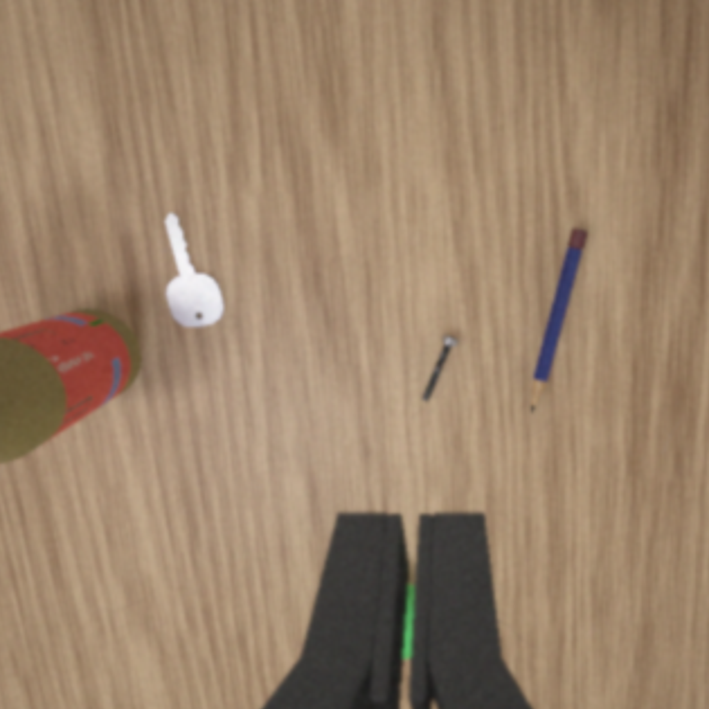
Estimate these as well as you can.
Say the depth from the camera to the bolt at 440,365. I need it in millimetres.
349 mm
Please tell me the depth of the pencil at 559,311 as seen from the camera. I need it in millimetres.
336 mm
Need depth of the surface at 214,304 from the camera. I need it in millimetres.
354 mm
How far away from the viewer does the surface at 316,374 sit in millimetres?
361 mm
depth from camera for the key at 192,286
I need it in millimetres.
352 mm
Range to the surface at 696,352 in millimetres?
344 mm
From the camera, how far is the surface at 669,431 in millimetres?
354 mm
